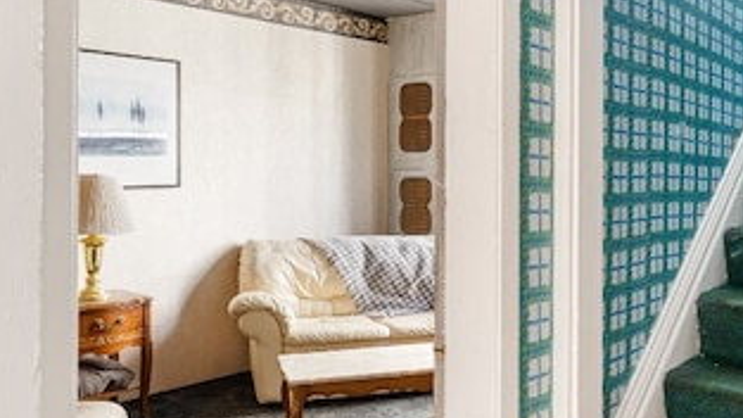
real length of the table lamp (cm):
51
the white throw blanket or the table lamp in front:
table lamp
measured distance the table lamp at (98, 226) to the white throw blanket at (383, 271) (cm):
159
